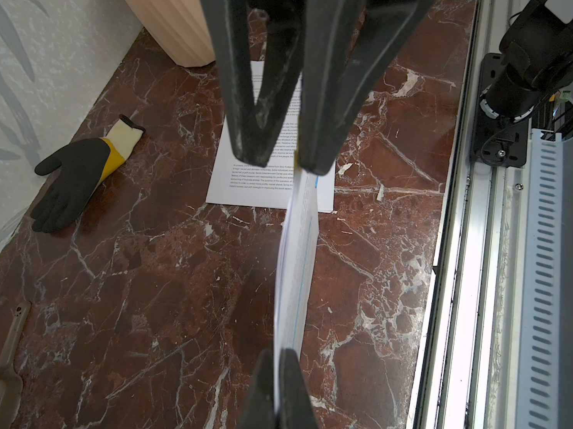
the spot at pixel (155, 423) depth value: 34.0 cm
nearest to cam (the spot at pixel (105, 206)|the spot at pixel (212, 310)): The spot at pixel (212, 310)
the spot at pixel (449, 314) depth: 34.3 cm
